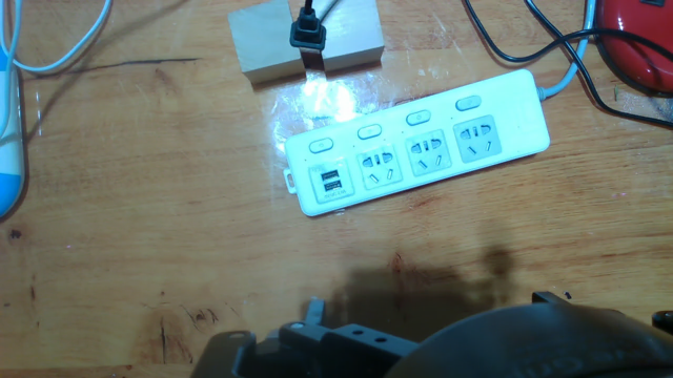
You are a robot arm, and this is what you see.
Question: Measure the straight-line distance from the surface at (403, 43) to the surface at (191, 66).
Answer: Close to 189mm.

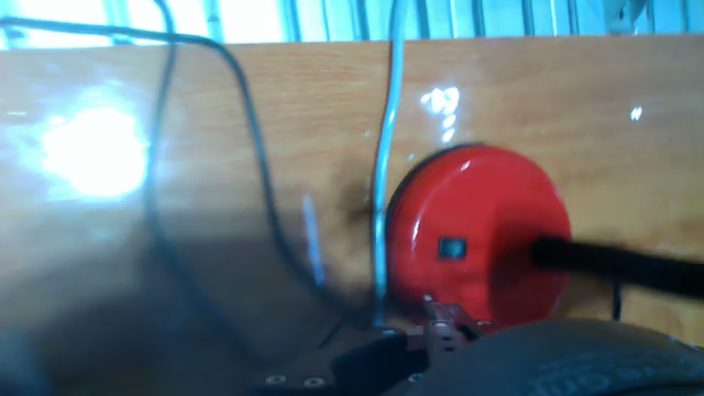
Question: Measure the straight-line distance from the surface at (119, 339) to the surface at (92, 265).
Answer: Close to 40mm.

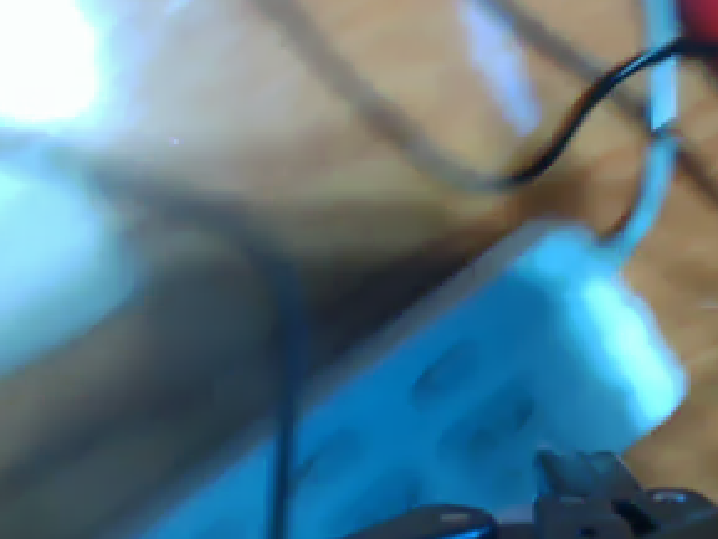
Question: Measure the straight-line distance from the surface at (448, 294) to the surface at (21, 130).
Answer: Close to 132mm.

